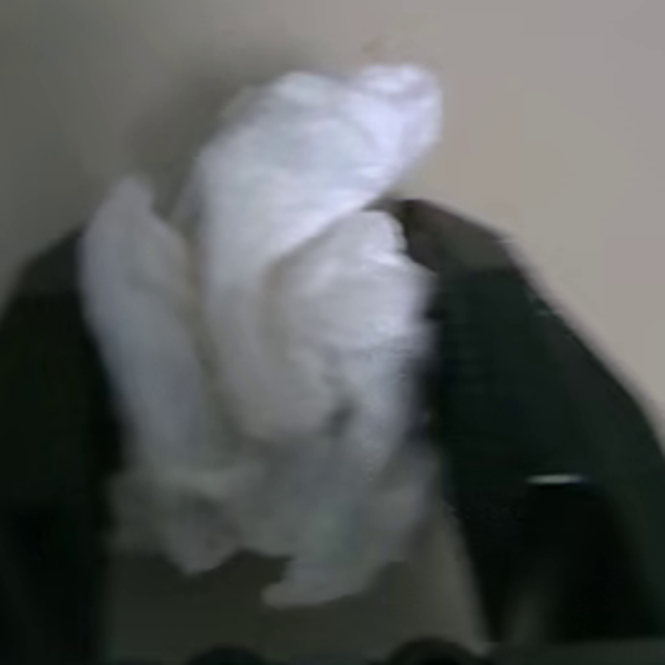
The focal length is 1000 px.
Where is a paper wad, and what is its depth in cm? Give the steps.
Pixel: (264, 312)
Edges: (91, 333), (430, 335)
Apparent span = sqrt((430 - 91)^2 + (335 - 333)^2) = 339 px
Physical span: about 3.2 cm
Depth = focal length * physical span / apparent span = 1000 * 3.2 / 339 = 9.4 cm
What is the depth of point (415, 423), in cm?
9.1
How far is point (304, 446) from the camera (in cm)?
8.9
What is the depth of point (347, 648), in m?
0.108
